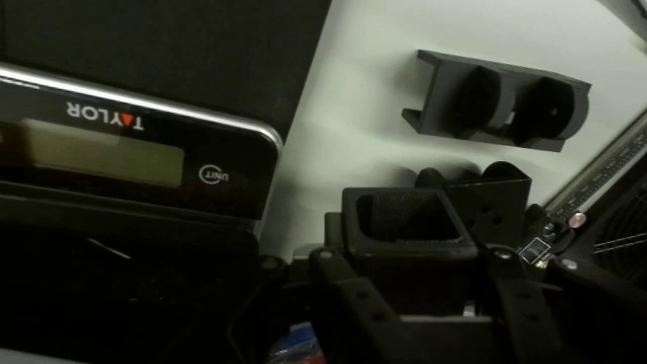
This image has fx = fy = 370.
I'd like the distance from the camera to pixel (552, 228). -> I'd estimate 236 mm.
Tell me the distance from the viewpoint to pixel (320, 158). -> Somewhere near 210 mm.
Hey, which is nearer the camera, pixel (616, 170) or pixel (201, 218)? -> Should be pixel (201, 218).
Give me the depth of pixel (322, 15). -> The camera is 154 mm from pixel (322, 15).
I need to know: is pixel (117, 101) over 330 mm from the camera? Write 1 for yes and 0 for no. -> 0
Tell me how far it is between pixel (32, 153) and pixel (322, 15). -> Just about 135 mm.
